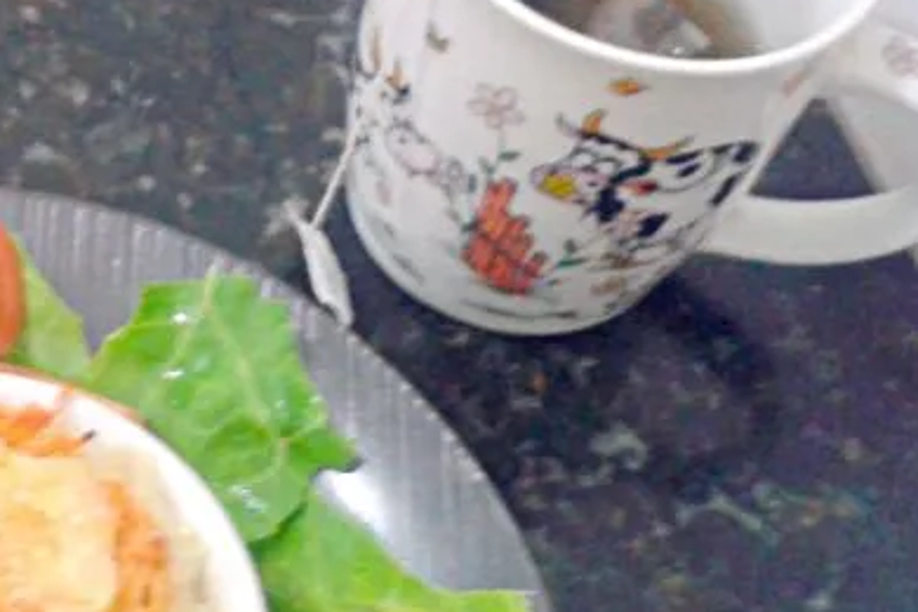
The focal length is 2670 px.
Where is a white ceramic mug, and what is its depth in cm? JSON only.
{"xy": [596, 121], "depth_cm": 46.7}
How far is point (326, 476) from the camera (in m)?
0.497
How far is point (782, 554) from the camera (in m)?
0.539
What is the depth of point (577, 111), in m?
0.467
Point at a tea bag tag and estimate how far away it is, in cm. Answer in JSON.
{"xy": [321, 243], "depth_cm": 55.7}
